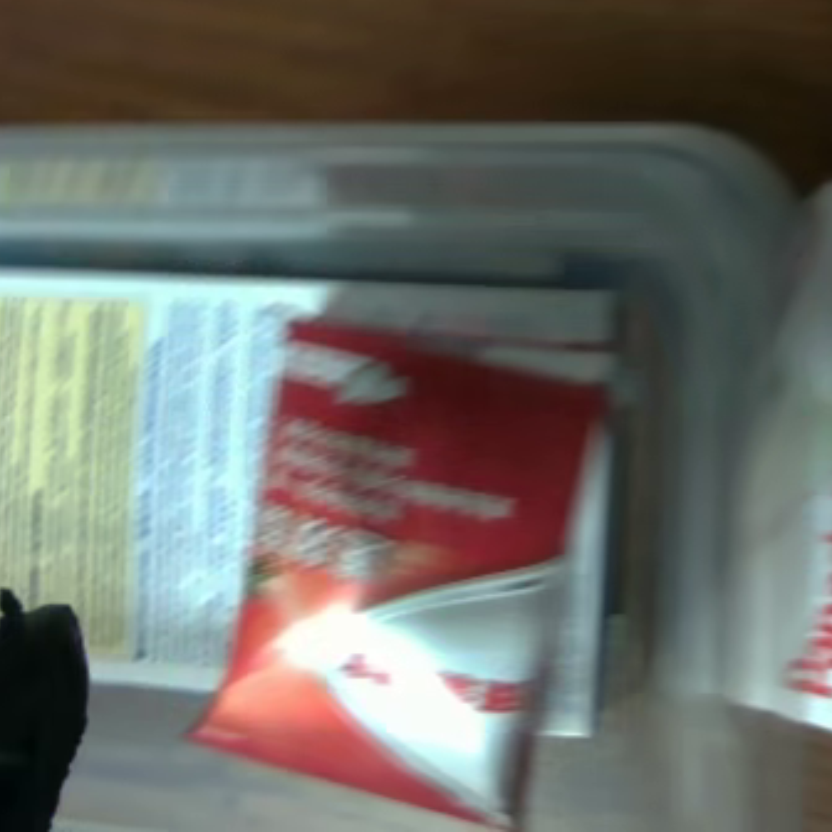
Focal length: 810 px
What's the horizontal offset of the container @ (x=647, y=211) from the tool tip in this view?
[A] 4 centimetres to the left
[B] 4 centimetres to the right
[B]
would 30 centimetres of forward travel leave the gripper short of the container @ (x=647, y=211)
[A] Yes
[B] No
[B]
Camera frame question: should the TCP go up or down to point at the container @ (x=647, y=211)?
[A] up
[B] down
[A]
